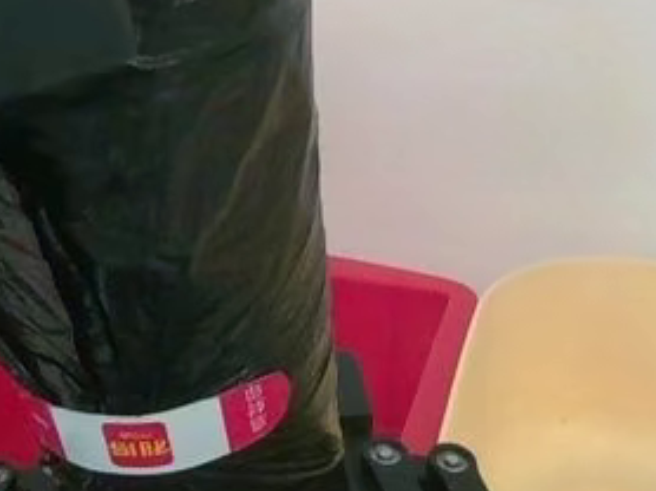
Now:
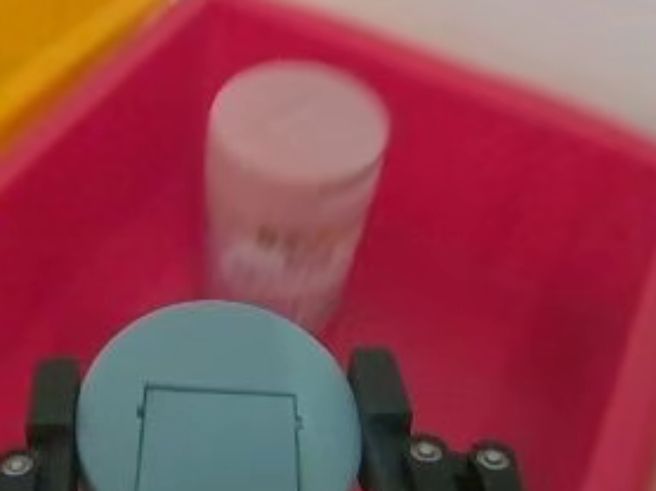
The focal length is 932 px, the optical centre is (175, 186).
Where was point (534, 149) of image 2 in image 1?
[338, 303]
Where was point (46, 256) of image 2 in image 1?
out of view
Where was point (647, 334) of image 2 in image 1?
[422, 404]
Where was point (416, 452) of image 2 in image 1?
on the gripper
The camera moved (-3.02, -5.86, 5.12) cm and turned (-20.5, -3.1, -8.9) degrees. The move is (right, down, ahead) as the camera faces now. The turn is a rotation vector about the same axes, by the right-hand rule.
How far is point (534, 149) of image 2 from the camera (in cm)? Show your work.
In image 1: (338, 303)
Lens distortion: small
With the camera's turn undone = (338, 303) rotated by (20.5, 3.1, 8.9) degrees = (399, -5)
Parallax in y = -5 - 149 = -154 px
Pixels from centre = -5 - 186 = -191 px
Depth = (focal length * move down - pixels from centre * move ahead) / parallax = (932 * (-5.86) - (-191) * 5.12) / (-154) = (-5461.52 - (-977.92)) / (-154) = -4483.6 / (-154) = 29.1 cm
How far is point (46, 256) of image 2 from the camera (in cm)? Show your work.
In image 1: out of view, so can't triangulate
Estimated depth: about 29.0 cm
